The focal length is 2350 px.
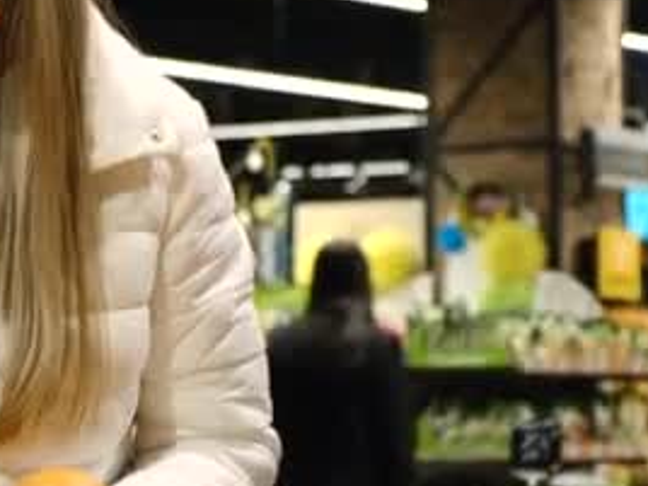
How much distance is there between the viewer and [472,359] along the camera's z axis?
9.37 metres

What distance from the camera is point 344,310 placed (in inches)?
287

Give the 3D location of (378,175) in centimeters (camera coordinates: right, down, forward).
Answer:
(63, -78, 2717)

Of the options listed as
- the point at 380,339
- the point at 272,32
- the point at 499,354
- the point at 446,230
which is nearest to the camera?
the point at 380,339

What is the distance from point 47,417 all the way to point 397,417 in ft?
18.2

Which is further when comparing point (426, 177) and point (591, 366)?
point (426, 177)

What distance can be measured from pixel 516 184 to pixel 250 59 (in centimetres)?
926

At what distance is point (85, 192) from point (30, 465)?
8.6 inches

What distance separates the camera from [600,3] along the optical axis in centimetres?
1311

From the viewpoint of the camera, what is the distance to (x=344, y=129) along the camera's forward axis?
22297mm

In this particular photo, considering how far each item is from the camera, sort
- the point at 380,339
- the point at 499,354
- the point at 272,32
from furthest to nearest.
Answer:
the point at 272,32, the point at 499,354, the point at 380,339

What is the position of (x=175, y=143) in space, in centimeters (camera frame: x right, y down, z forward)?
(-12, -8, 190)

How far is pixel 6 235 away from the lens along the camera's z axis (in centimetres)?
183

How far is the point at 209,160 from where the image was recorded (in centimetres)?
195

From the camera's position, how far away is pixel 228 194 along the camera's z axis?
199cm

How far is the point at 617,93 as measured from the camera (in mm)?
13070

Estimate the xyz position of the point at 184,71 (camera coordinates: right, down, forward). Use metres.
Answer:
(-0.99, -1.22, 16.71)

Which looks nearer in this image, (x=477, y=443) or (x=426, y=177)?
(x=477, y=443)

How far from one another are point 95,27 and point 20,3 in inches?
3.1

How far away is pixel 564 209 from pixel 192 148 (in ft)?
34.6

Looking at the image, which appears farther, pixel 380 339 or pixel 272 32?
pixel 272 32

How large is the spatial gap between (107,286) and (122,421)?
0.11 metres

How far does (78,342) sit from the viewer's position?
1.82 metres
